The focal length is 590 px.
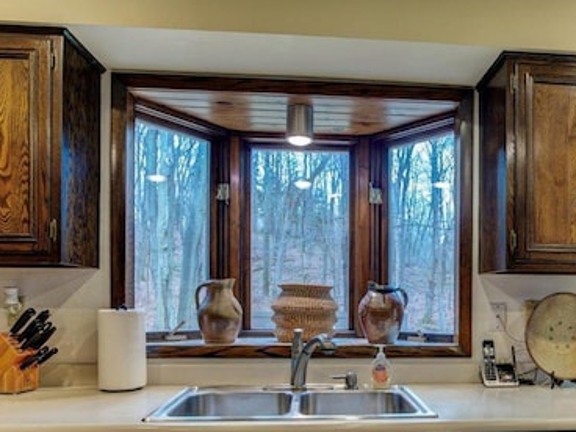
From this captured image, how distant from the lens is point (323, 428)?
5.38 feet

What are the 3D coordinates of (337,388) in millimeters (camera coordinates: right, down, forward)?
(185, 649, 2162)

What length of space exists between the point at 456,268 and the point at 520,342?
1.28 feet

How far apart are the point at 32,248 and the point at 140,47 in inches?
30.1

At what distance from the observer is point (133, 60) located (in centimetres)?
229

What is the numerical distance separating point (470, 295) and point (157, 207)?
1.35 metres

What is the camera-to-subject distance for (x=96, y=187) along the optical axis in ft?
7.64

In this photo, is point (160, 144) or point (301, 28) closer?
point (301, 28)

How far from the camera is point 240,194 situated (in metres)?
2.64

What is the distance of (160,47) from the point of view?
2145 mm

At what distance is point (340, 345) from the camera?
7.57ft

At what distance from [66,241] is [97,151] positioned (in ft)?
1.50

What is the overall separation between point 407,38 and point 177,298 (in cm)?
141

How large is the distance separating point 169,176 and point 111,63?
50 centimetres

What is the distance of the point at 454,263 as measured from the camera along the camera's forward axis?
7.72ft

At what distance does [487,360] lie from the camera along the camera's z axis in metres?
2.18

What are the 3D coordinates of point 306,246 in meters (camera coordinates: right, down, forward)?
(0.08, 0.14, 2.62)

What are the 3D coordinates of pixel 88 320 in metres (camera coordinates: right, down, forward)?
(-0.75, 0.40, 2.34)

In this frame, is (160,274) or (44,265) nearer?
(44,265)

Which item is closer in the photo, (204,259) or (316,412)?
(316,412)

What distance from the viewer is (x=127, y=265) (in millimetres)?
2379
